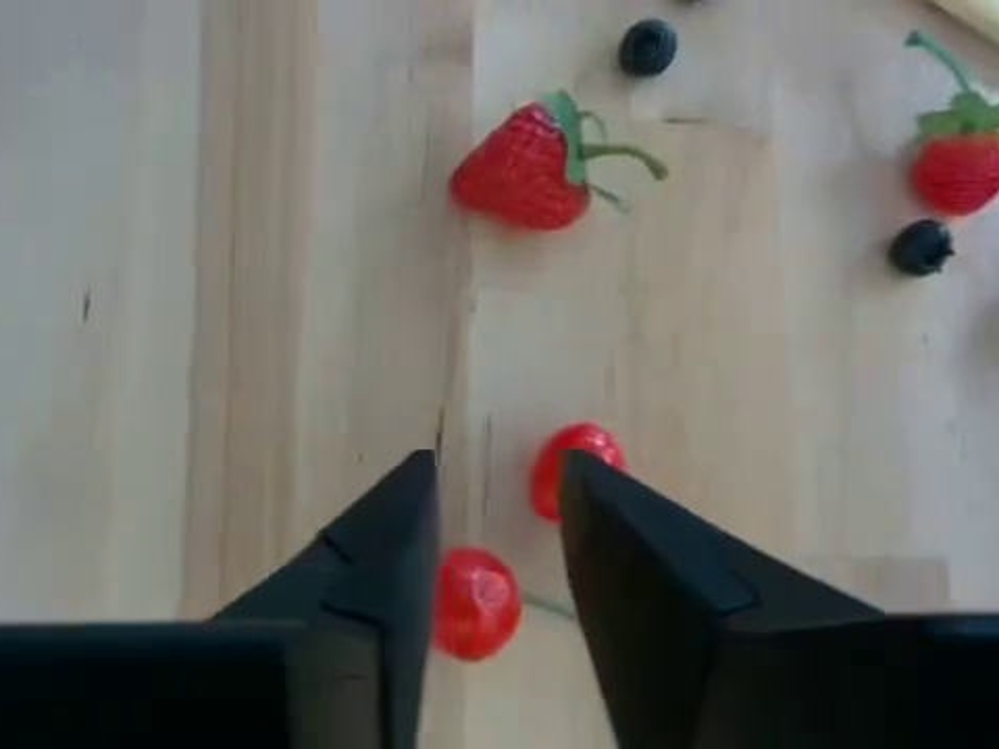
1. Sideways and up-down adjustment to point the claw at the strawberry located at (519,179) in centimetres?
right: 0.7 centimeters and up: 4.2 centimeters
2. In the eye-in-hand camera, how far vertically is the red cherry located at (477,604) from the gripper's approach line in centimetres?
down: 4.7 centimeters
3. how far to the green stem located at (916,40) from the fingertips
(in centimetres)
20.4 centimeters
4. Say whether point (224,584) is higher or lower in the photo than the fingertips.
lower
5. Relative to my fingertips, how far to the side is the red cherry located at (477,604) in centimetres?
left: 0.3 centimeters
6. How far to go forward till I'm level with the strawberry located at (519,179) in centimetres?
7.3 centimeters
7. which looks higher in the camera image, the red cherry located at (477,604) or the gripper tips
the gripper tips
